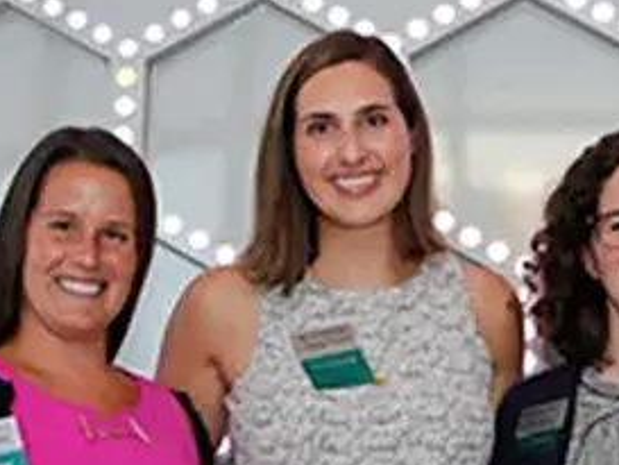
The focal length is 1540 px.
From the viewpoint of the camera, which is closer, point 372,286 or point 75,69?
point 372,286

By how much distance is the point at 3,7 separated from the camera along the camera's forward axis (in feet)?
5.70

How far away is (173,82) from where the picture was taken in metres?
1.69

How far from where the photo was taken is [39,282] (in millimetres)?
1305

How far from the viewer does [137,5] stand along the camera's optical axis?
171 centimetres

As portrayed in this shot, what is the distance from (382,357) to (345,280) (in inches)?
3.9

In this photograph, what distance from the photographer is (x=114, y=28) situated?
1.71 meters

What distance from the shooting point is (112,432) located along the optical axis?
126 centimetres

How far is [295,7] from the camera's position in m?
1.67

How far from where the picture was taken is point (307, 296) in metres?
1.36

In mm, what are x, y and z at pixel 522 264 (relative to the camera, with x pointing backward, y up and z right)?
(-1566, -32, 218)

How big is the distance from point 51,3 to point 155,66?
135mm

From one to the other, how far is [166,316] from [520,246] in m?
0.38

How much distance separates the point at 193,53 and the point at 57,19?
0.15 m

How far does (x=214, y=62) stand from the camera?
1684 millimetres

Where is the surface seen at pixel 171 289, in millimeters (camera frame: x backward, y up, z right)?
(-1651, -60, -142)

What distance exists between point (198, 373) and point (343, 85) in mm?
287

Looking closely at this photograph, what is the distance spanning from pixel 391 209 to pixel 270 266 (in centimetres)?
12

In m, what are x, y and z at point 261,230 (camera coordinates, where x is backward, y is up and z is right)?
(-1.40, 0.00, -0.04)

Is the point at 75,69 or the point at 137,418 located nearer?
the point at 137,418
